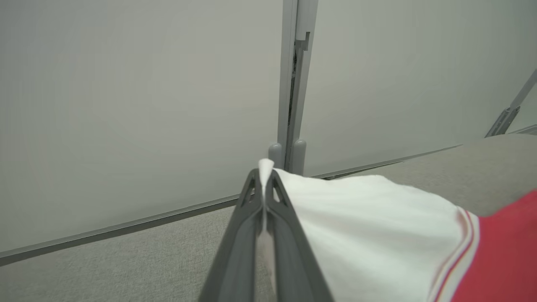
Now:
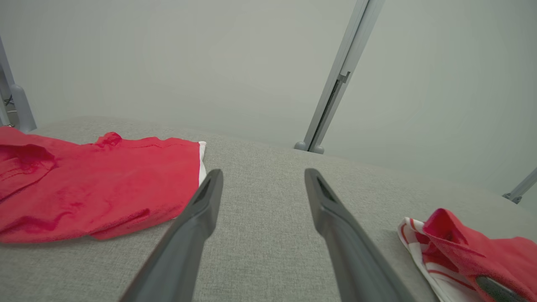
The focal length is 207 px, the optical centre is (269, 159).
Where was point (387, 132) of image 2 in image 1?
[377, 93]
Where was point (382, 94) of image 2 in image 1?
[361, 47]
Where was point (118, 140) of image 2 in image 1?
out of view
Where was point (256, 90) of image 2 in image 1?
[183, 104]
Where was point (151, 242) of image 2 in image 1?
out of view
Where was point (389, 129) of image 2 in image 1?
[379, 88]
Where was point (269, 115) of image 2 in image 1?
[219, 129]
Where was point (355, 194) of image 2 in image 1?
out of view
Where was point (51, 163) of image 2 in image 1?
out of view
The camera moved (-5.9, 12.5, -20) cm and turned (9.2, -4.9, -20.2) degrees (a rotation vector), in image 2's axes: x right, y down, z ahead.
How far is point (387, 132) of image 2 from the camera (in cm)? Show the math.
Same point in image 1: (377, 93)
Lens distortion: small
Without the rotation = (377, 93) rotated by (-9.2, 4.9, 20.2) degrees = (409, 170)
Parallax in y = 170 − 132 = 38 px
Pixels from centre = 170 − 159 = 11 px
Depth = (focal length × move down − pixels from centre × move ahead) / parallax = (207 × 12.5 − 11 × (-20)) / 38 = (2587.5 − (-220)) / 38 = 2807.5 / 38 = 73.9 cm
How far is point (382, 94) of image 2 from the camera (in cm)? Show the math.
Same point in image 1: (361, 47)
Lens distortion: small
Without the rotation = (361, 47) rotated by (-9.2, 4.9, 20.2) degrees = (404, 122)
Parallax in y = 122 − 94 = 28 px
Pixels from centre = 122 − 159 = -37 px
Depth = (focal length × move down − pixels from centre × move ahead) / parallax = (207 × 12.5 − (-37) × (-20)) / 28 = (2587.5 − 740) / 28 = 1847.5 / 28 = 66.0 cm
